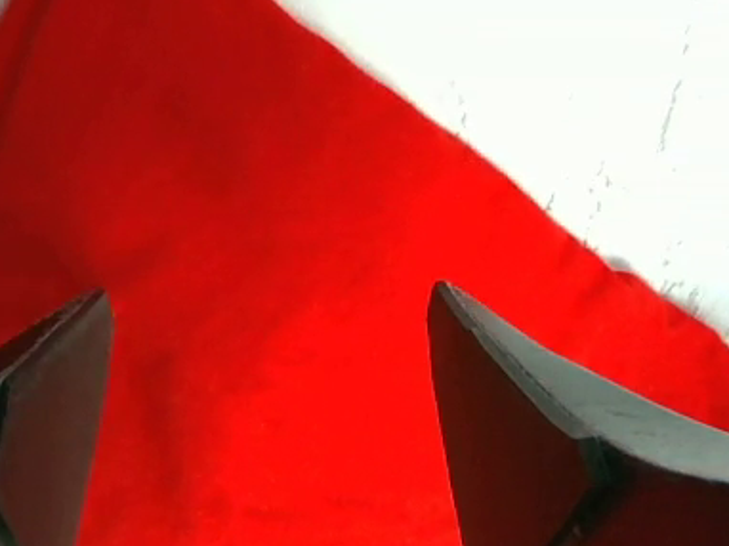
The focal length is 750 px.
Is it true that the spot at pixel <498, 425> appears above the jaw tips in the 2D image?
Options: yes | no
no
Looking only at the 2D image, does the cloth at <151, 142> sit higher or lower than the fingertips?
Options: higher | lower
higher
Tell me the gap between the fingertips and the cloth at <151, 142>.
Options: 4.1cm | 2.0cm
4.1cm
